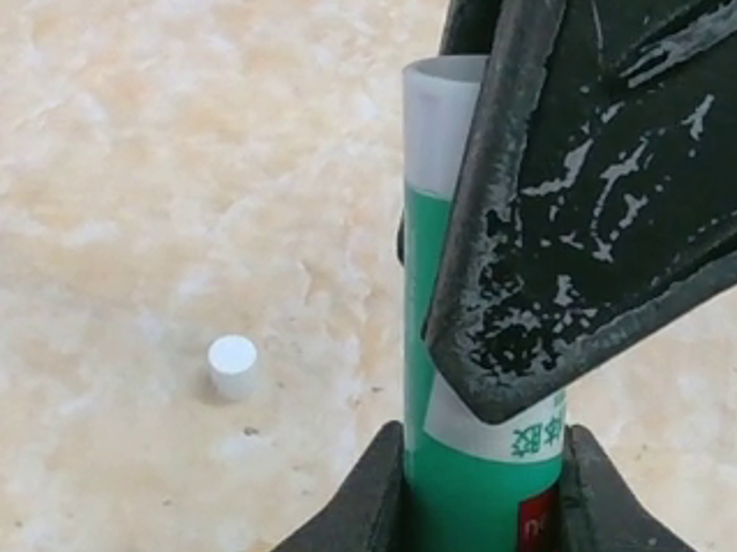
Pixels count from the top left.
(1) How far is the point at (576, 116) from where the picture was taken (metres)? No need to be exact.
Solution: around 0.09 m
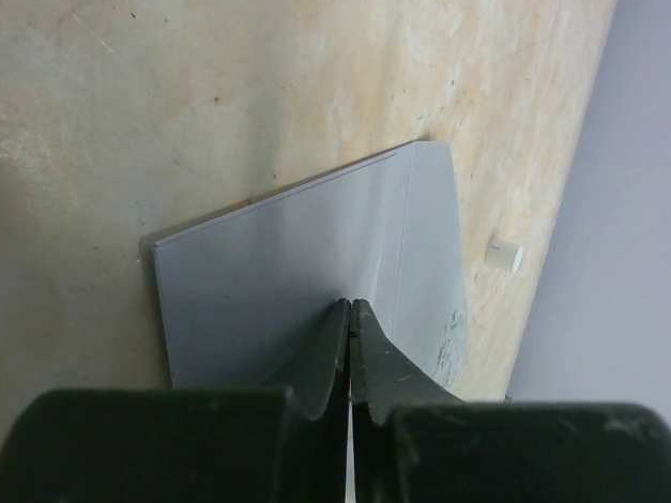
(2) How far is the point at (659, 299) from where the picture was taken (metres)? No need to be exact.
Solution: around 0.62 m
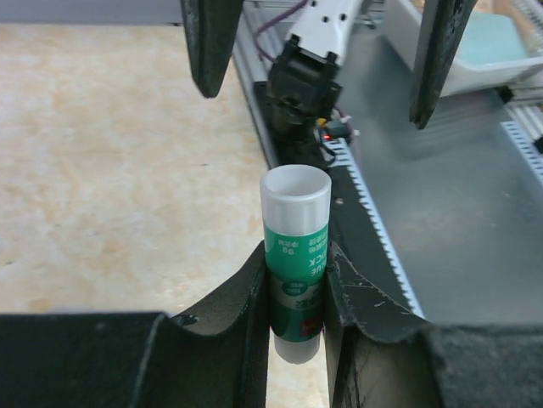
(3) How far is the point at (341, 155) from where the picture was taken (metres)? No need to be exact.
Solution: around 0.55 m
